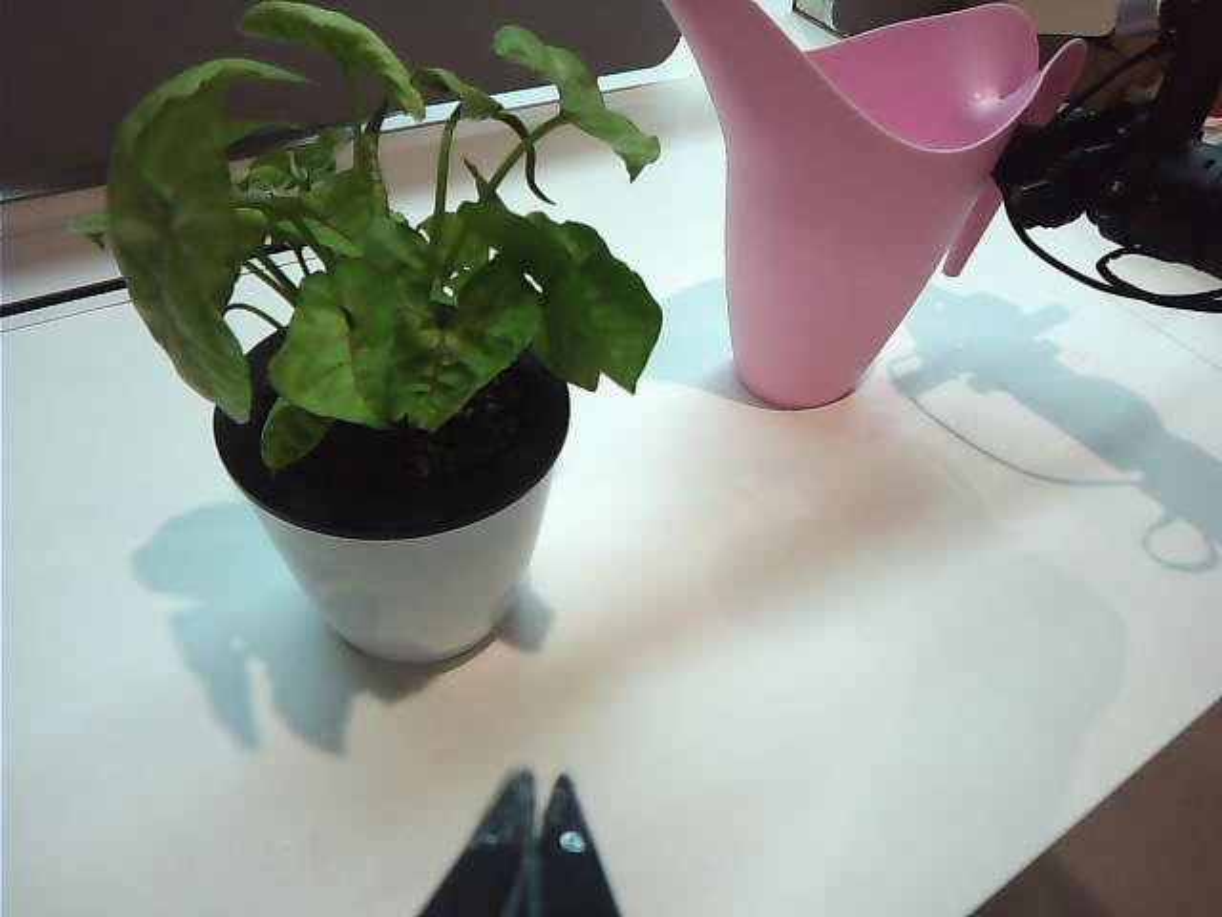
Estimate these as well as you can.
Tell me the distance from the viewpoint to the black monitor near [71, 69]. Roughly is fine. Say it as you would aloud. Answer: Fifty-eight centimetres.
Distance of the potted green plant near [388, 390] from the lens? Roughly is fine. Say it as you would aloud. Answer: Twenty-three centimetres.
